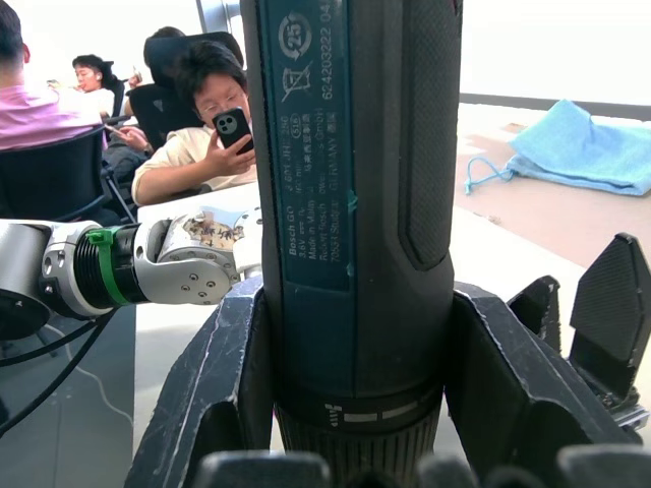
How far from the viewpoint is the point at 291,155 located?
0.206ft

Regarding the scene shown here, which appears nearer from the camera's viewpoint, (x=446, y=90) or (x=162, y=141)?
(x=446, y=90)

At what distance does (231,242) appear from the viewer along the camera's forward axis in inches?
10.21

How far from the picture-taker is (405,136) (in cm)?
6.0

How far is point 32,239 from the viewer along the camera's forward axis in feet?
0.888

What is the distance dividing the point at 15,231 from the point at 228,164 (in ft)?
2.269

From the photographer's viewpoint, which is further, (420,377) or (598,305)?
(598,305)

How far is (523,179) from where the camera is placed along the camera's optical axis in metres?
0.558

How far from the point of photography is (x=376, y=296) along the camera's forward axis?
0.215 feet

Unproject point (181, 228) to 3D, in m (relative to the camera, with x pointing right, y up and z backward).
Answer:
(-0.098, 0.008, -0.265)

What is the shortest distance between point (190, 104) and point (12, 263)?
0.903m

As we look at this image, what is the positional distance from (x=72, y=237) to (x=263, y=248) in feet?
0.830

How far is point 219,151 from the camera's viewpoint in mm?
936

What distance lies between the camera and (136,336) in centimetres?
33.9

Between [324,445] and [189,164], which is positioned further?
[189,164]

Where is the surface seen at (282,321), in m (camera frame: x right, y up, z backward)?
(-0.009, -0.015, -0.074)

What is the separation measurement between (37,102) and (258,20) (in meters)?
1.478

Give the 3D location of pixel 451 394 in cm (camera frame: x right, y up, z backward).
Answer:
(2.5, -3.2, -8.3)

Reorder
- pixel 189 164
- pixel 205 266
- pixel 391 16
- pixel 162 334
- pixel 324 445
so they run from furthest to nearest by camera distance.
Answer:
pixel 189 164 → pixel 162 334 → pixel 205 266 → pixel 324 445 → pixel 391 16

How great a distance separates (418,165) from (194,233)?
0.225 m

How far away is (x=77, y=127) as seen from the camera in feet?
4.180

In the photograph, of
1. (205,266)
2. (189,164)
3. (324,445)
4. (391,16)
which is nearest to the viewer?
(391,16)
